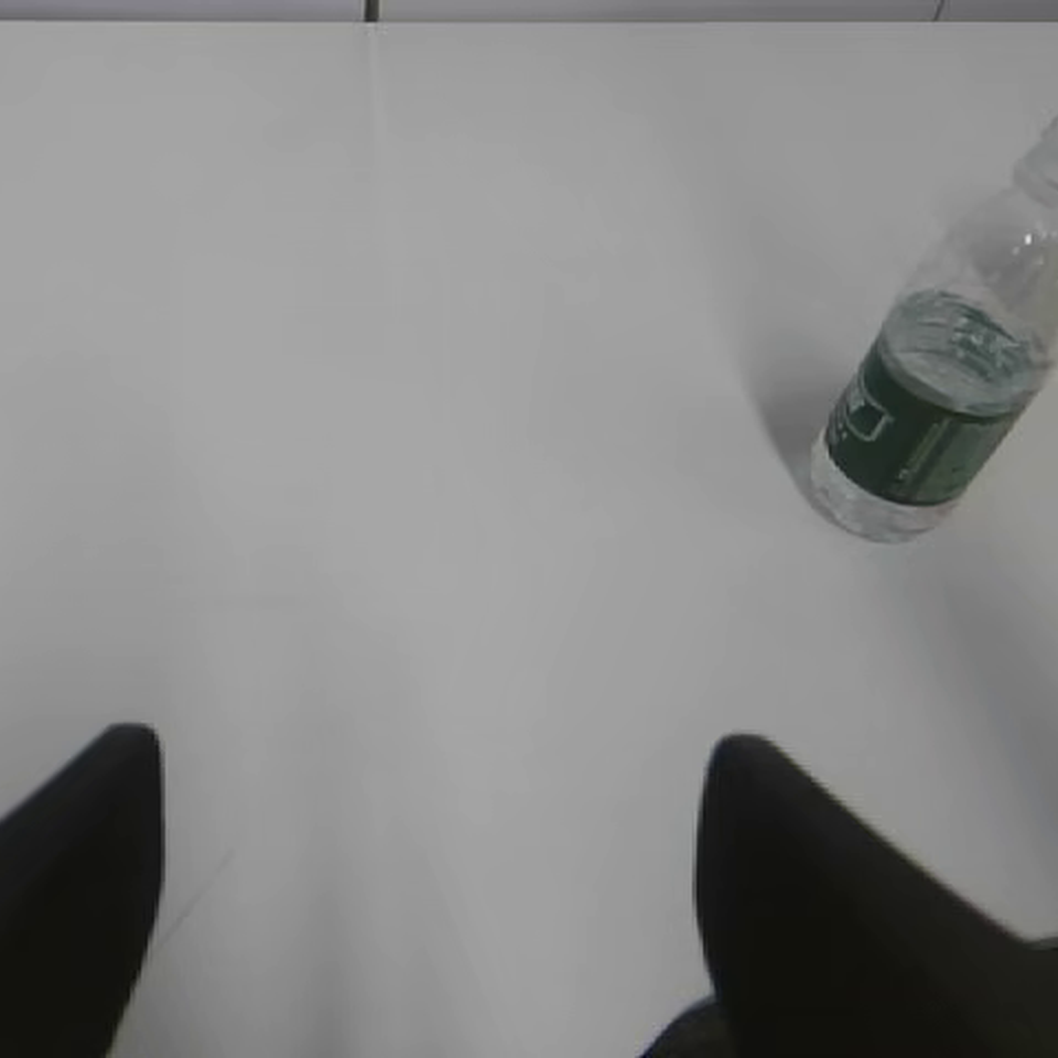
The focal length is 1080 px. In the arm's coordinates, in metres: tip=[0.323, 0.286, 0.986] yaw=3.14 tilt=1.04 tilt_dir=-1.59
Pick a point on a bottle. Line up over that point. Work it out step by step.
Bottle: pixel (942, 386)
Spot straight below the gripper: below the picture
Error right in the picture ≈ 0.182 m
Error up in the picture ≈ 0.219 m
Picture right, in the arm's axes = (cos(yaw), sin(yaw)) = (cos(3.14), sin(3.14)) = (-1.000, 0.002)
Picture up, in the arm's axes = (-sin(yaw), cos(yaw)) = (-0.002, -1.000)
Move = error right · picture right + error up · picture up = 0.182 · (-1.000, 0.002) + 0.219 · (-0.002, -1.000) = (-0.182, -0.219) m
New position = tip + move = (0.323, 0.286) + (-0.182, -0.219) = (0.141, 0.067) m
Length of the move = √((-0.182)² + (-0.219)²) = 0.285 m
Lined up already (within 0.02 m)? 0.285 ≥ 0.02, so no
